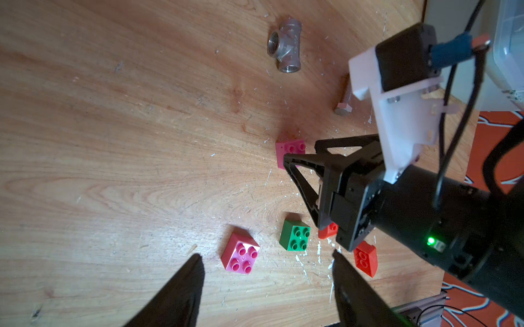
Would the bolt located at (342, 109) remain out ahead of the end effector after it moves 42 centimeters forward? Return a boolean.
False
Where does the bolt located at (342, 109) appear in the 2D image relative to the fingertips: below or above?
Above
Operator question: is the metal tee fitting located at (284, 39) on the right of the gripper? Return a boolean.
True
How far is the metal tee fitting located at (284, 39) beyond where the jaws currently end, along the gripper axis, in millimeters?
Roughly 168 millimeters
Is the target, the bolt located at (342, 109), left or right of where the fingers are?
Right
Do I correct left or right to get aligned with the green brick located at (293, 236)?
Right
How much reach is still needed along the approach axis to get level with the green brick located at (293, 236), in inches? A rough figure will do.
Roughly 4 inches
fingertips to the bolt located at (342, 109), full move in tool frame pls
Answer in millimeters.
112 millimeters right, 28 millimeters up, 201 millimeters forward
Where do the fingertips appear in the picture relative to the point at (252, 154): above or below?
Below
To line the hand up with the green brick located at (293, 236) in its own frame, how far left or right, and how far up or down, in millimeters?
38 millimeters right, 102 millimeters down
